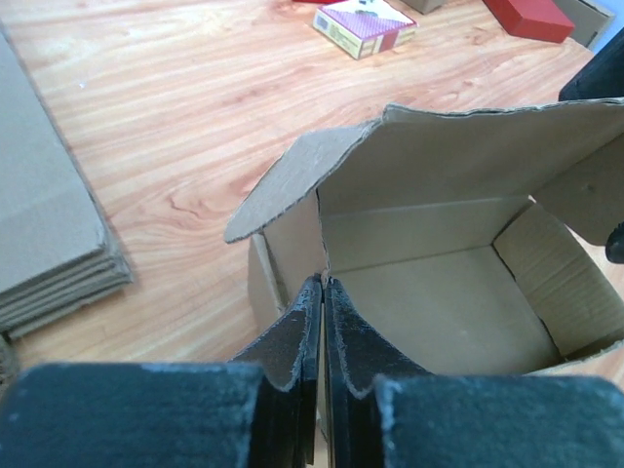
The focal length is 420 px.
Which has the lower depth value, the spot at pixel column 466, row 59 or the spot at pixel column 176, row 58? the spot at pixel column 176, row 58
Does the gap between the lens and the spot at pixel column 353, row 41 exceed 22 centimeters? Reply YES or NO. YES
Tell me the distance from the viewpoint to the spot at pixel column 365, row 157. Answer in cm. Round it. approximately 15 centimeters
